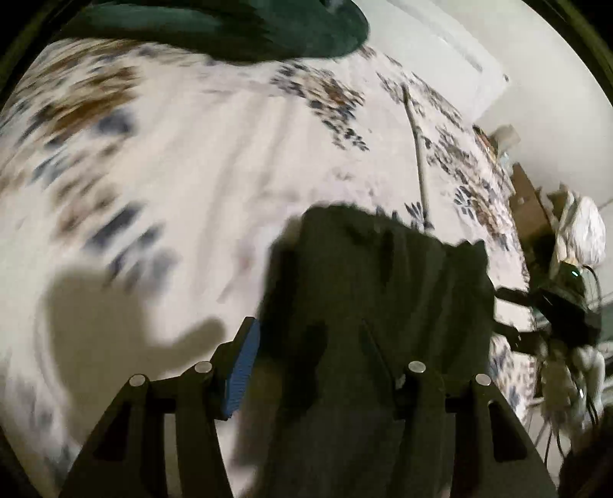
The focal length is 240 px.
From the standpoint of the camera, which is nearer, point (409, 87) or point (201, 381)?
point (201, 381)

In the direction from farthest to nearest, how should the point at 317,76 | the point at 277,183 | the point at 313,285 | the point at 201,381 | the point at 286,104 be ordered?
1. the point at 317,76
2. the point at 286,104
3. the point at 277,183
4. the point at 313,285
5. the point at 201,381

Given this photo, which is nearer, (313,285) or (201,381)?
(201,381)

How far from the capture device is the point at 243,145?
205 millimetres

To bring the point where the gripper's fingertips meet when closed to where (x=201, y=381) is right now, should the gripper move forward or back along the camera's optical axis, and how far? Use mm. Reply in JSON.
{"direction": "back", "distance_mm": 66}

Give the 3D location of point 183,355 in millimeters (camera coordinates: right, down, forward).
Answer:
(-84, 66, 132)

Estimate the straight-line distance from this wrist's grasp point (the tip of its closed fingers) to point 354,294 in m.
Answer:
0.054

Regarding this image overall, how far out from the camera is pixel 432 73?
0.825 metres

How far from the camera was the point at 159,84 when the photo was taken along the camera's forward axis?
0.183 m

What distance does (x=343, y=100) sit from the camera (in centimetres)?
32.4

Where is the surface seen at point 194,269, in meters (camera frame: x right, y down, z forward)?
(-0.081, 0.008, 0.153)

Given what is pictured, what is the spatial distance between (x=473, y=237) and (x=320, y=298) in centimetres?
35.9

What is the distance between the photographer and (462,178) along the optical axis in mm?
438

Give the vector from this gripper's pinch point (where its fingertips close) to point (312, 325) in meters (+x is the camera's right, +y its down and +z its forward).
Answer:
(0.003, 0.010, 0.022)

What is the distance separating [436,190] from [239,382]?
1.307ft

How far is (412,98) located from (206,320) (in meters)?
0.759

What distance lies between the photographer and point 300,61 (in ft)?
1.074

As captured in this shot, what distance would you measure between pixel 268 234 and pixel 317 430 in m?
0.150

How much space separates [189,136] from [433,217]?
330 mm

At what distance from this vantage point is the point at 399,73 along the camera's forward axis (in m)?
0.642

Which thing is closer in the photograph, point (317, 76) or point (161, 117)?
point (161, 117)

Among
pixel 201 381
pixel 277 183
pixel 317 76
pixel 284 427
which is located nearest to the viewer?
pixel 201 381

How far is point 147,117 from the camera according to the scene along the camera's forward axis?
0.166m

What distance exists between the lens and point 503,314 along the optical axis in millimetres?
321

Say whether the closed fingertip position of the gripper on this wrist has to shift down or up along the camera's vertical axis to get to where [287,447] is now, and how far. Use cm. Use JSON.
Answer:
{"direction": "down", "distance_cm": 8.7}

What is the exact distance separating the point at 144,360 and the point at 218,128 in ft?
0.708

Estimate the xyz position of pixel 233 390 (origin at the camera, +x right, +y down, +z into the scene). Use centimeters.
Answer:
(-2.6, 4.6, 6.9)
